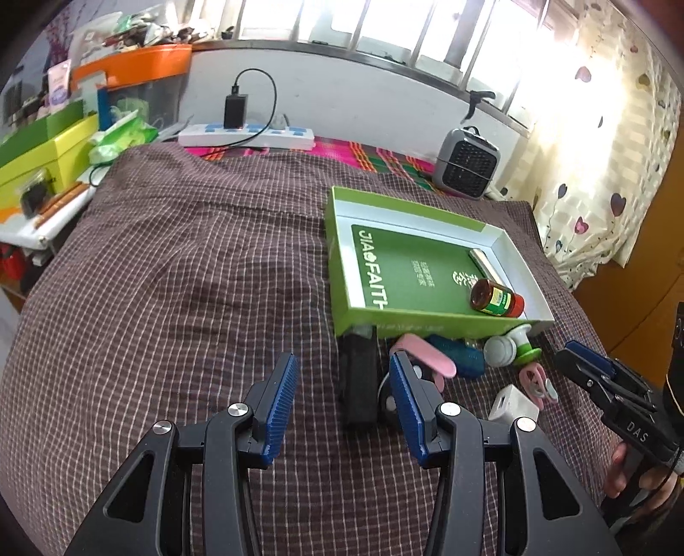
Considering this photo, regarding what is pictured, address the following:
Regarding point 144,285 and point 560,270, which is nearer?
point 144,285

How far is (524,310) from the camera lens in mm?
260

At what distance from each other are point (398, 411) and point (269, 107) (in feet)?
2.11

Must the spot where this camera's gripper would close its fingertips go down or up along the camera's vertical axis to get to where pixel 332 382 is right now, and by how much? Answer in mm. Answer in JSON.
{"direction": "down", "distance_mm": 23}

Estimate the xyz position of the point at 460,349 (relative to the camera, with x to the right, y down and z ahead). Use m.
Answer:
(0.094, 0.046, 0.188)

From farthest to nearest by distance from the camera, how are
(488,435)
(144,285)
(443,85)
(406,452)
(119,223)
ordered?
(443,85) > (119,223) > (144,285) > (406,452) > (488,435)

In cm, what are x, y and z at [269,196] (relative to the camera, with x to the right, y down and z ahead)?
(-7.7, -10.1, 26.3)

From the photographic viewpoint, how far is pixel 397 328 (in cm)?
18.0

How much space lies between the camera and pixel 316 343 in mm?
173

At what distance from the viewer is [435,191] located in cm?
45.0

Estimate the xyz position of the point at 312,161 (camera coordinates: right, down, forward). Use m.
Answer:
(-0.040, -0.180, 0.337)

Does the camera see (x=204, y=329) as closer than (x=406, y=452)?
No

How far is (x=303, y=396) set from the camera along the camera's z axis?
5.85 inches

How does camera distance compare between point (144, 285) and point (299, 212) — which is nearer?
point (144, 285)

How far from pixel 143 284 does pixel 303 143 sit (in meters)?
0.37

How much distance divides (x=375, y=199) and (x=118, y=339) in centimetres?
25.9

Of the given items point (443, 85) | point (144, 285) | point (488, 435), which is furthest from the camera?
point (443, 85)

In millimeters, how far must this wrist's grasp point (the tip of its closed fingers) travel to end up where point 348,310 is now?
36

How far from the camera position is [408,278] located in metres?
0.24

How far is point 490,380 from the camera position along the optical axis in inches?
7.54

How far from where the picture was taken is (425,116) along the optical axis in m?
0.51

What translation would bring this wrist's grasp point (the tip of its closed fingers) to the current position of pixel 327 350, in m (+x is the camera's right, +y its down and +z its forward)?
(-0.009, 0.005, 0.040)

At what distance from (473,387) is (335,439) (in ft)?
0.39

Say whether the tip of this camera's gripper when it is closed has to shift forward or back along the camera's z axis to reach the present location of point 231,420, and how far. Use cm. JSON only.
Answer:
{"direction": "back", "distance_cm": 6.1}

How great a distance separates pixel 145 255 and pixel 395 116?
586mm

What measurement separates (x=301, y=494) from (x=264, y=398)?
2.96 inches

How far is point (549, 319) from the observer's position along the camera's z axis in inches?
8.44
